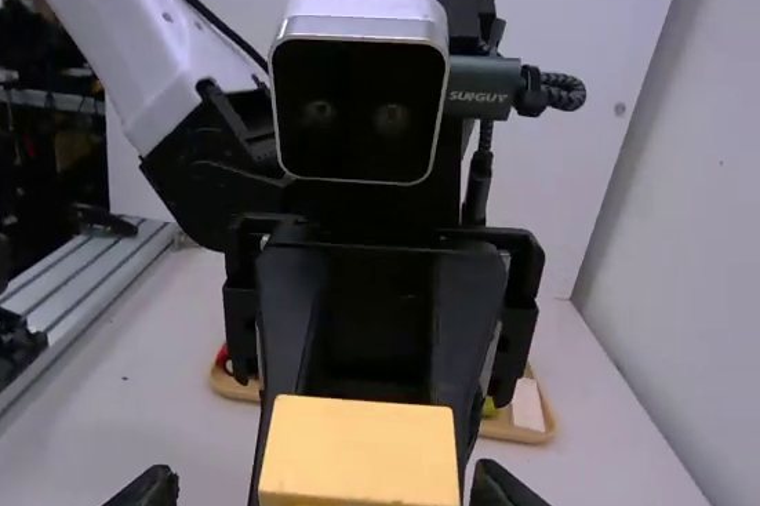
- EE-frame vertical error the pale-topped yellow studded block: up by 0.007 m
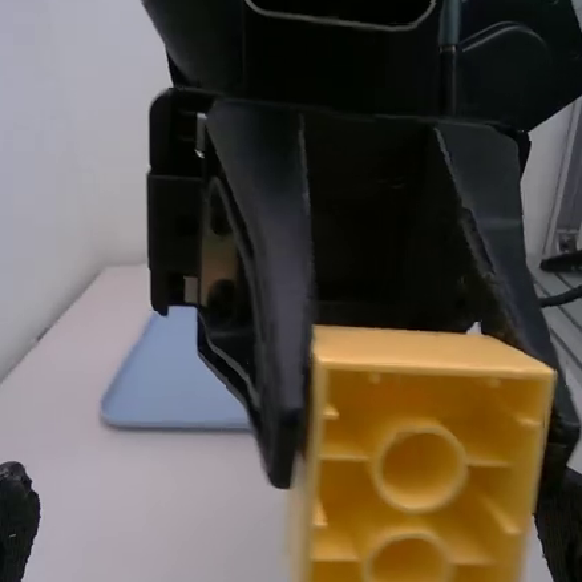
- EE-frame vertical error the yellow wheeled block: up by 0.020 m
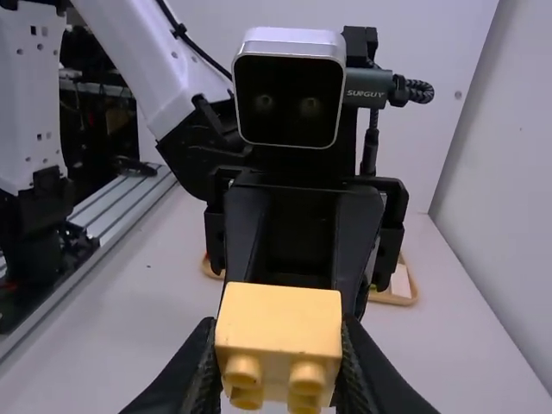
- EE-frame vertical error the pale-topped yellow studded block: up by 0.008 m
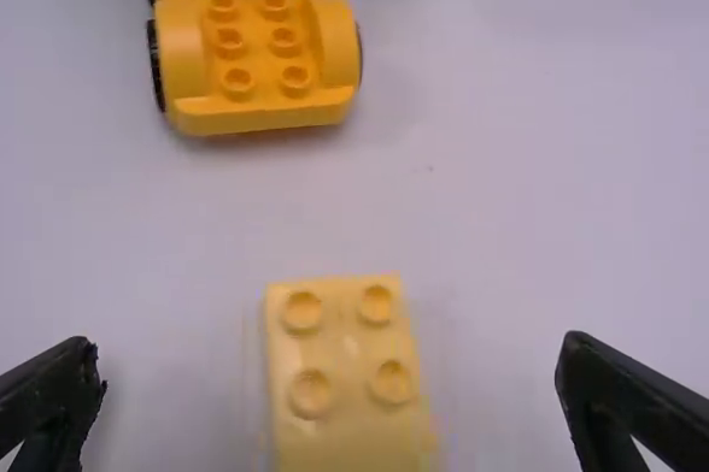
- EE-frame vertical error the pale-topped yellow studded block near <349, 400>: down by 0.009 m
